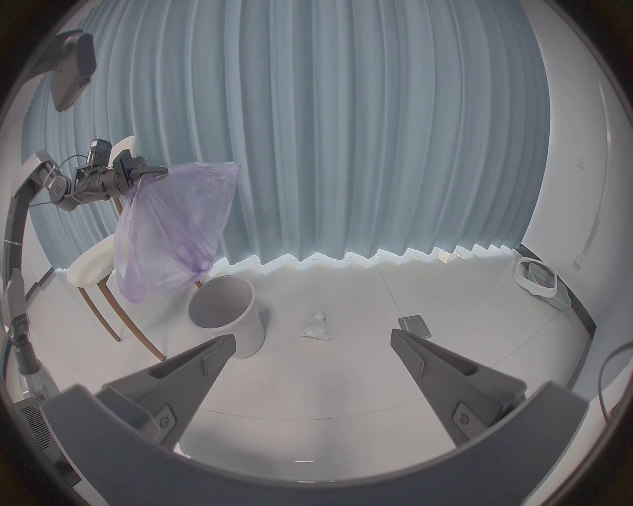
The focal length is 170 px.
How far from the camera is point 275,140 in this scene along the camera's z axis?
2.140 feet

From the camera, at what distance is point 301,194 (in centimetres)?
74.8

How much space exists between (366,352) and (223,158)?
97.3 centimetres

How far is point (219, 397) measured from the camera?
40.2 cm

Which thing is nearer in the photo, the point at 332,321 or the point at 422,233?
the point at 332,321

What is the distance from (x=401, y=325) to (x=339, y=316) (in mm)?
245

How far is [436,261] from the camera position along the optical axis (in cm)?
88.4

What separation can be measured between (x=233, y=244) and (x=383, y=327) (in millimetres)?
836

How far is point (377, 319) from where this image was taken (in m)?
0.633

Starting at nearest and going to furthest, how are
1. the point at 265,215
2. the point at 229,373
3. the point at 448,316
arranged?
1. the point at 229,373
2. the point at 448,316
3. the point at 265,215

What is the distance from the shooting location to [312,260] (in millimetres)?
980

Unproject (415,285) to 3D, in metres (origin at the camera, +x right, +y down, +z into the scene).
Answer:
(0.485, 0.155, 0.758)

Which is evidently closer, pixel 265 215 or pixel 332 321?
pixel 332 321

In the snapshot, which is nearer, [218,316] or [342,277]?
[218,316]

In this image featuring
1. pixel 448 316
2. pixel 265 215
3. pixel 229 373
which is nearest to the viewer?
pixel 229 373

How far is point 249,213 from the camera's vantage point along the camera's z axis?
2.646 ft

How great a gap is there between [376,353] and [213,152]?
1026 mm

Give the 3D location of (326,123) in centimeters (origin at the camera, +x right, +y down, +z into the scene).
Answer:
(4.2, -52.9, 59.9)

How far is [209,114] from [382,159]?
75.8 centimetres

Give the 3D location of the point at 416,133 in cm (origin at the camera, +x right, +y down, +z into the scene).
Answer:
(43.4, -51.5, 58.4)

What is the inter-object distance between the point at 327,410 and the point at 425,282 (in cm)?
70.9

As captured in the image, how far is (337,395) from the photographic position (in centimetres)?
42.2

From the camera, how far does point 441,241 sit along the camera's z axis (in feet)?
2.927
